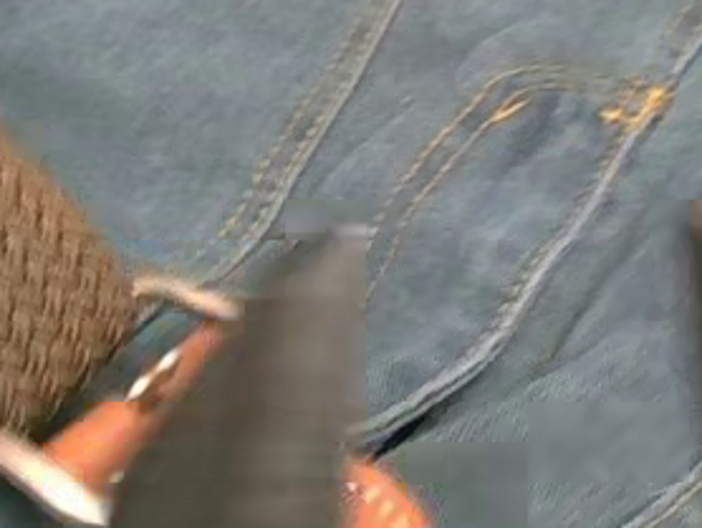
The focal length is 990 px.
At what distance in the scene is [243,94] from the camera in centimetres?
25.2

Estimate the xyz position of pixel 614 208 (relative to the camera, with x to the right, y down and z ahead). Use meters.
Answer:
(0.057, -0.012, 0.210)

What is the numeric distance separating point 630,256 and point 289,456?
0.492ft

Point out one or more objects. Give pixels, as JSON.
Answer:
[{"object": "buckle", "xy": [82, 440]}]

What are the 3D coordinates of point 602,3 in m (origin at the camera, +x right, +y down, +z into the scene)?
(0.063, -0.065, 0.240)

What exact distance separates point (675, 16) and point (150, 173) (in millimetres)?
133

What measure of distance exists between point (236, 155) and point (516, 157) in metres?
0.068

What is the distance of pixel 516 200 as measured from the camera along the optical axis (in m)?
0.216

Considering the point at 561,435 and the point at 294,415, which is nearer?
the point at 294,415

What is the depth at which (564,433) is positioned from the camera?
0.613 feet

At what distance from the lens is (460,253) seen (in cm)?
21.2

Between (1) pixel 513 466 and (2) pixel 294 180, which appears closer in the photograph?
(1) pixel 513 466

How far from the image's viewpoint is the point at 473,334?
7.90 inches

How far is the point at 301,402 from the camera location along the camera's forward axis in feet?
0.237

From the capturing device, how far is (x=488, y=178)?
0.725ft

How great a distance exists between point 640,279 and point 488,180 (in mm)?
41

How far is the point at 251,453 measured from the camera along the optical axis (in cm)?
6.9

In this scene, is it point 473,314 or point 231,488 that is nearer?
point 231,488
